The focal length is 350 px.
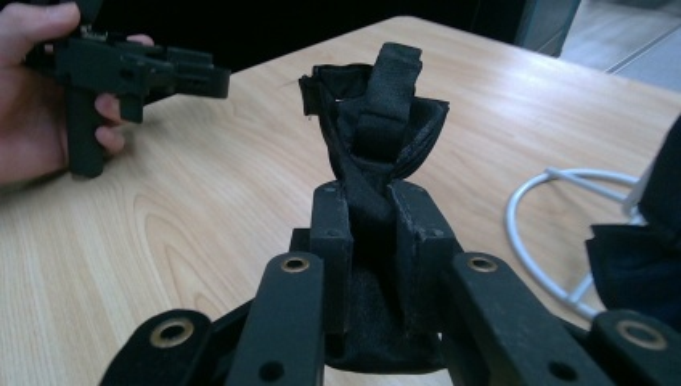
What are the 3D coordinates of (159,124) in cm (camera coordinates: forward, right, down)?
(35.2, -18.1, -7.0)

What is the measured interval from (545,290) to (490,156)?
0.408 ft

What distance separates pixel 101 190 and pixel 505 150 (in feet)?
1.10

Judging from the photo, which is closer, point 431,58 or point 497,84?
point 497,84

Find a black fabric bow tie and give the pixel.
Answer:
(378,121)

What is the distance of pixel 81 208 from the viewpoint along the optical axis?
269mm

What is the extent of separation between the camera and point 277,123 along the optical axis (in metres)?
0.34

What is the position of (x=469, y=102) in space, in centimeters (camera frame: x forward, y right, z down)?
(35.2, 13.3, -9.3)

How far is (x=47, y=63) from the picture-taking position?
23.3 cm

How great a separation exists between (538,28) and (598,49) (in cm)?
81.9

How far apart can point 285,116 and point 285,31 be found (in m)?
0.89

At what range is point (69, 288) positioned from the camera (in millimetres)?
217

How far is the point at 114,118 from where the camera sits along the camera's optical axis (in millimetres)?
275

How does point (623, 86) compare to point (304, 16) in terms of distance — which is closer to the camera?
point (623, 86)

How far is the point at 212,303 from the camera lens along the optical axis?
20.5 cm

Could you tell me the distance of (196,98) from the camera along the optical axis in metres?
0.39

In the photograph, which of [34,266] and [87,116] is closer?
[34,266]

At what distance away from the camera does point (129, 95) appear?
25.1 cm
